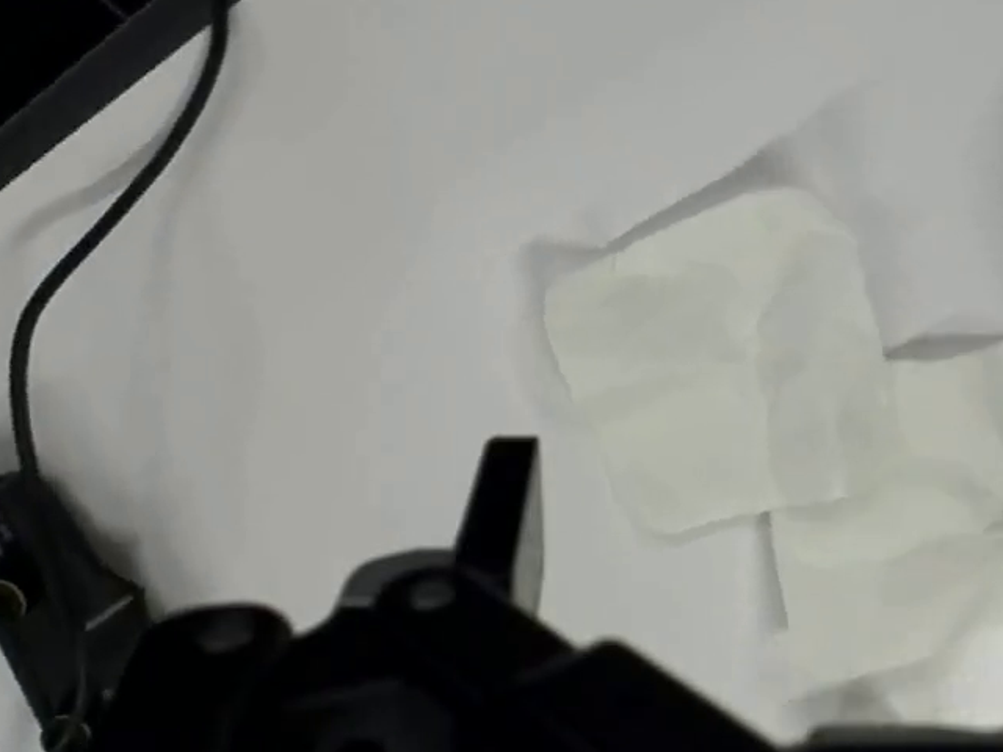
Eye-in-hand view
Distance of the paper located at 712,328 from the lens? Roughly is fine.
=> About 43 cm.
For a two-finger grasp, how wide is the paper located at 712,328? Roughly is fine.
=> About 12 cm.
